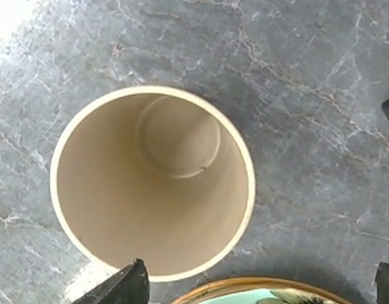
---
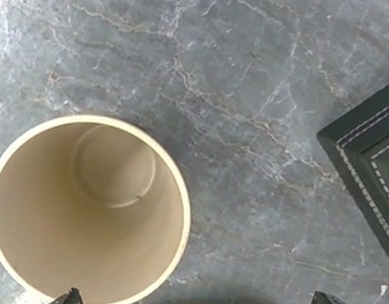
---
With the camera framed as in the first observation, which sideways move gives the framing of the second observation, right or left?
right
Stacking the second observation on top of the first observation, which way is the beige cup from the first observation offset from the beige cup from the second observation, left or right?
right
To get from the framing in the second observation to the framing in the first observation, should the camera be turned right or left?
left
